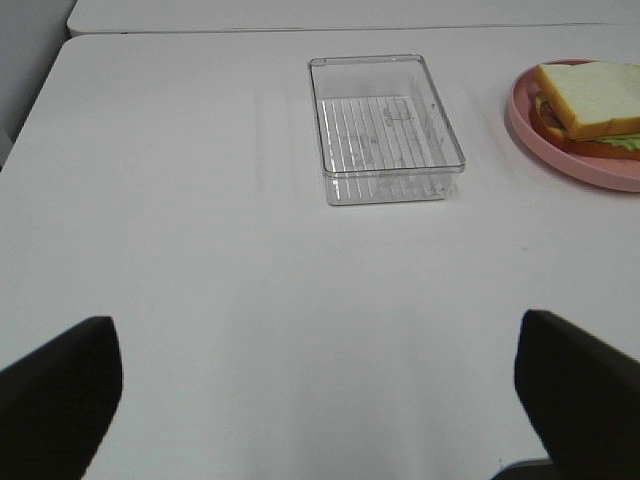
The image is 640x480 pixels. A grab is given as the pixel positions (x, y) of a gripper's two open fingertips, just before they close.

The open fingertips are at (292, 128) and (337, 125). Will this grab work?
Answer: Yes

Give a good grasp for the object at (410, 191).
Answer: [[417, 143], [465, 143]]

